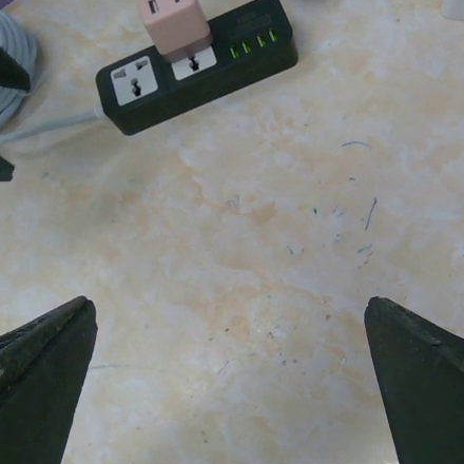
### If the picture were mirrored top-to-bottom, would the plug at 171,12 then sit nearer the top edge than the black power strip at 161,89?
No

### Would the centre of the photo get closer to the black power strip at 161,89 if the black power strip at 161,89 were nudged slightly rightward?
Yes

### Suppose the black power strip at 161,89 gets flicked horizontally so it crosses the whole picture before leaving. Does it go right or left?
Right

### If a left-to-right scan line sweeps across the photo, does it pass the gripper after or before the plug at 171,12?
After

